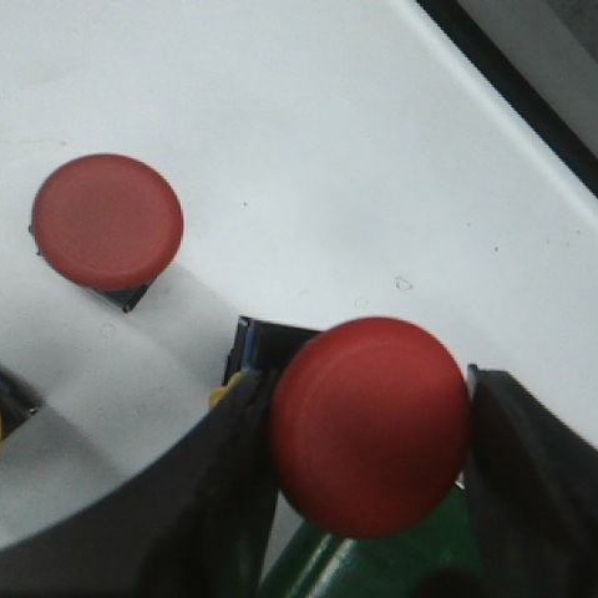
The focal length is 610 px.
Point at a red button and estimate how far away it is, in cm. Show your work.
Location: (105, 212)
Edge pixels: (107, 155), (107, 289)
Apparent span = 289 - 155 = 134 px
Real span ≈ 3.7 cm
Distance from the camera = focal length × real span / apparent span = 610 × 3.7 / 134 = 16.8 cm
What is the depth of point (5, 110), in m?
0.23
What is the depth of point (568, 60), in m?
0.29
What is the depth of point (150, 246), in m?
0.17
